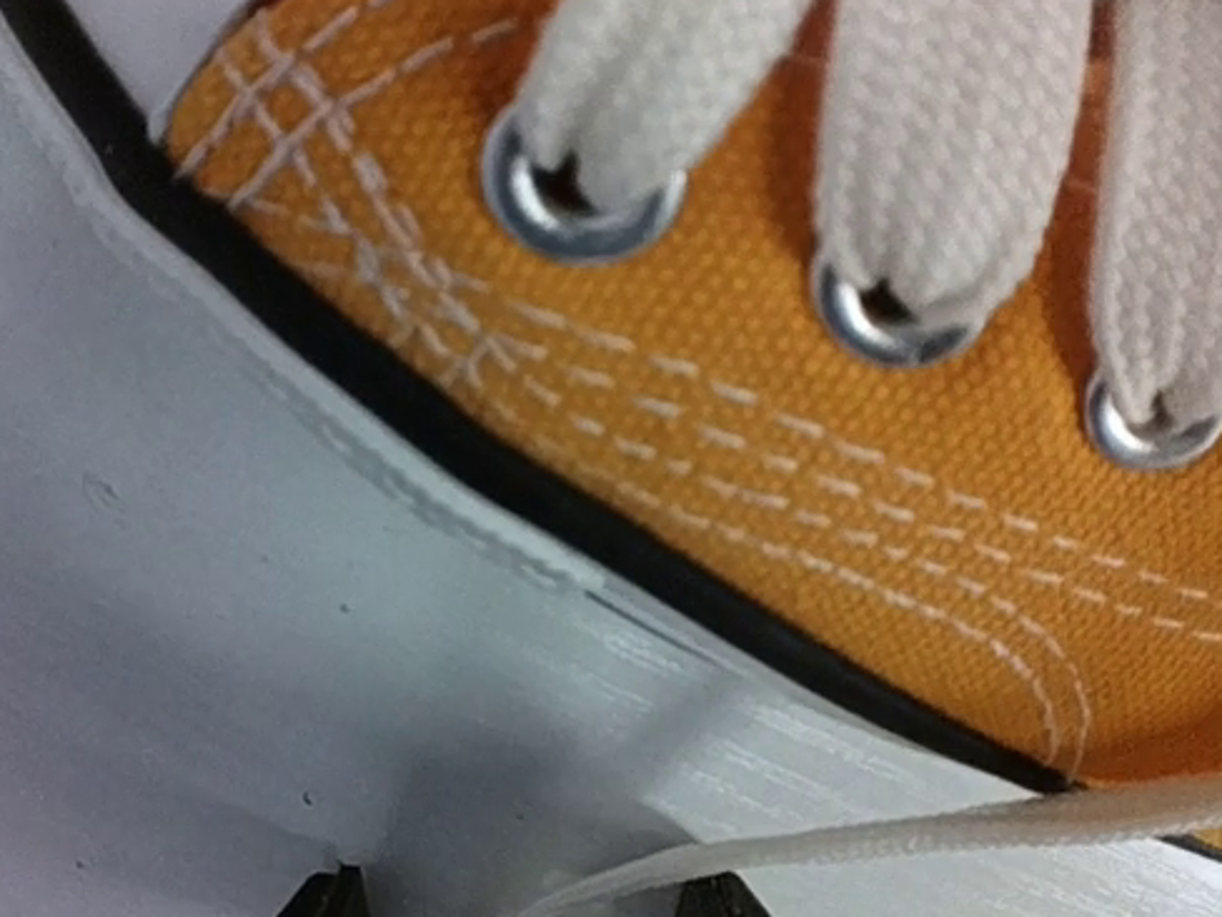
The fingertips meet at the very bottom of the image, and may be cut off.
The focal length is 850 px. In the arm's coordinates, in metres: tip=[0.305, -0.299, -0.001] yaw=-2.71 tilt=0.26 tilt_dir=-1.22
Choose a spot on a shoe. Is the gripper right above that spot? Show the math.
Shoe: at (306, 507)
Going straight down, the gripper lands at: (534, 902)
Error right in the image ≈ -0.023 m
Error up in the image ≈ 0.049 m
Image right, in the arm's axes = (cos(yaw), sin(yaw)) = (cos(-2.71), sin(-2.71)) = (-0.908, -0.418)
Image up, in the arm's axes = (-sin(yaw), cos(yaw)) = (0.418, -0.908)
Move = error right × image right + error up × image up = -0.023 × (-0.908, -0.418) + 0.049 × (0.418, -0.908) = (0.041, -0.035) m
New position = tip + move = (0.305, -0.299) + (0.041, -0.035) = (0.346, -0.334) m
Distance to move = √(0.041² + (-0.035)²) = 0.054 m
Lined up (within 0.02 m)? 0.054 ≥ 0.02, so no
